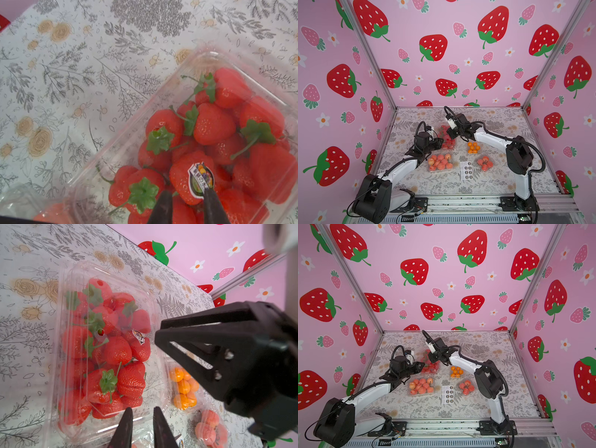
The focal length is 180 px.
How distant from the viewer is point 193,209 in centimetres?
16.3

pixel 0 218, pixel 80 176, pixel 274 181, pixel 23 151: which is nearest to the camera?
pixel 0 218

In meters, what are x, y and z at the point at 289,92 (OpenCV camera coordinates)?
(0.178, -0.023, 0.200)

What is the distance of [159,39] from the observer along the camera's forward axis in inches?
11.35

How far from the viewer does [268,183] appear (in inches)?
5.30

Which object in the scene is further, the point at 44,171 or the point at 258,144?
the point at 44,171

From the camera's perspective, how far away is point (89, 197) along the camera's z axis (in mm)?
258

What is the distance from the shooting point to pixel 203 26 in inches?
10.57

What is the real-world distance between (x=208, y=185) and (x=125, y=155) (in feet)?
0.48

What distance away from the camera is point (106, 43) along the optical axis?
32.2 cm

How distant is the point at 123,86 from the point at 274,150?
0.22 m

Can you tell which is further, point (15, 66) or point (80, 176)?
point (15, 66)

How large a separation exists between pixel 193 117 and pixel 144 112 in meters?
0.10

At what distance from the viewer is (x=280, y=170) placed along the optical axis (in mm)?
132

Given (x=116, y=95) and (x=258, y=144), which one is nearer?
(x=258, y=144)

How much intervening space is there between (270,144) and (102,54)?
0.28m

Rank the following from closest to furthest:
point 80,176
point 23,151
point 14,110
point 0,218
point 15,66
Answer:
1. point 0,218
2. point 80,176
3. point 23,151
4. point 14,110
5. point 15,66

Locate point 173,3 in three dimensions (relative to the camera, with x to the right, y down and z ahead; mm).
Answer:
(42, -174, 300)

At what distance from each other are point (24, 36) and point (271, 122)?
0.44 m

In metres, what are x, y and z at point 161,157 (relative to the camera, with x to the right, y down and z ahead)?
(0.014, 0.041, 0.184)

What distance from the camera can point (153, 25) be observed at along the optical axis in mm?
300

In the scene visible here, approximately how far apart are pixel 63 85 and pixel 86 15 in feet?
0.43

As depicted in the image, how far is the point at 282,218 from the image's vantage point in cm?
17.5
